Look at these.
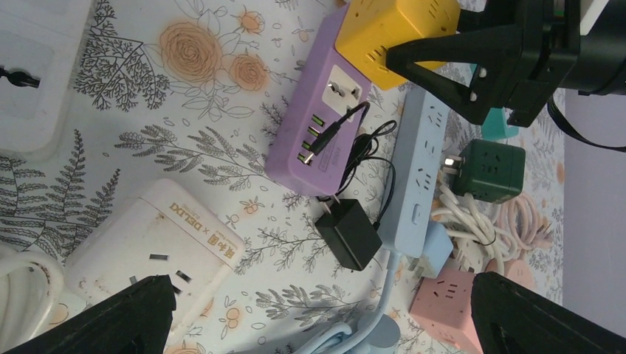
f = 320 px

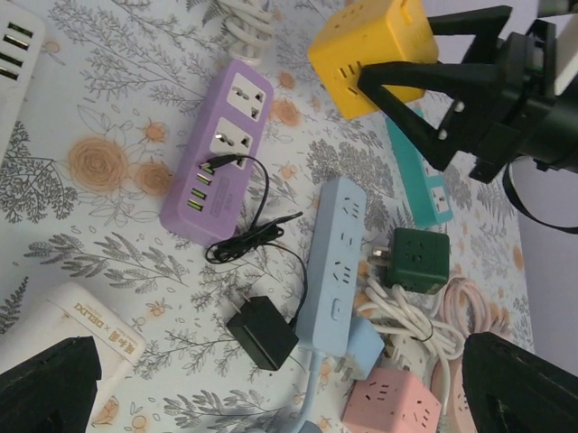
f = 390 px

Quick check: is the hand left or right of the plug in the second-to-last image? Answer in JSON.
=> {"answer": "left"}
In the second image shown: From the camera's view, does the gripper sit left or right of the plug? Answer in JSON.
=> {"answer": "left"}
